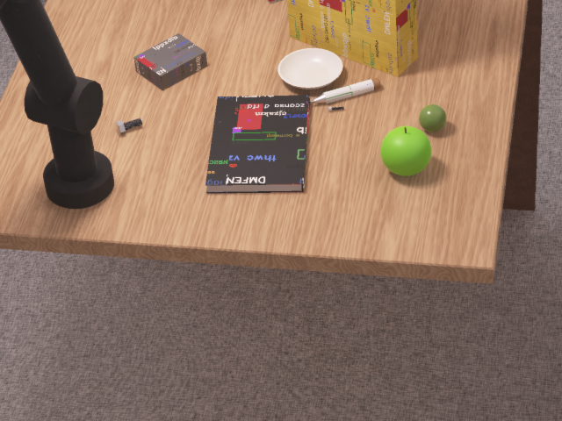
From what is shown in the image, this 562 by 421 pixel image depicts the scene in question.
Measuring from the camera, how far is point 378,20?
2584 millimetres

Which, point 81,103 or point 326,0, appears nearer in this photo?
point 81,103

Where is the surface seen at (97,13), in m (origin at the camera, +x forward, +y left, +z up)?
(2.807, 0.291, 0.313)

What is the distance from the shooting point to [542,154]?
11.721 ft

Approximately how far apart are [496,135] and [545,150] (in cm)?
109.2

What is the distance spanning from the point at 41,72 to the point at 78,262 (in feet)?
3.85

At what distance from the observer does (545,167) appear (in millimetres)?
3544

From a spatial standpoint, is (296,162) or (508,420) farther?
(508,420)

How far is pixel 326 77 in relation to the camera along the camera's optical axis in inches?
103.76

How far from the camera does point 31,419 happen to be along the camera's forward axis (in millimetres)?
3130

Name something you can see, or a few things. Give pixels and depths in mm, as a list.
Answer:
- marker (349, 91): 2591 mm
- bolt (127, 125): 2570 mm

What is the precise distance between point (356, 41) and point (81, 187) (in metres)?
0.49

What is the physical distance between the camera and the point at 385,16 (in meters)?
2.57

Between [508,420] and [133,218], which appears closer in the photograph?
[133,218]

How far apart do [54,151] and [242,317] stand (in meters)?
0.93

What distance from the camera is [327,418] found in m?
3.08

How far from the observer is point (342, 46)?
8.738 feet

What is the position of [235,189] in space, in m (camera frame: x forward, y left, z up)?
(2.457, 0.063, 0.030)
